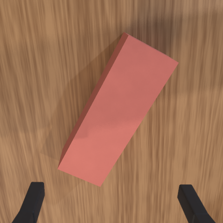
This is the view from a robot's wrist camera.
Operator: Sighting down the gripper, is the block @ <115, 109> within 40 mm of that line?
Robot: yes
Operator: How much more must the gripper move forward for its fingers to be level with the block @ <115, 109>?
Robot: 3.9 in ahead.
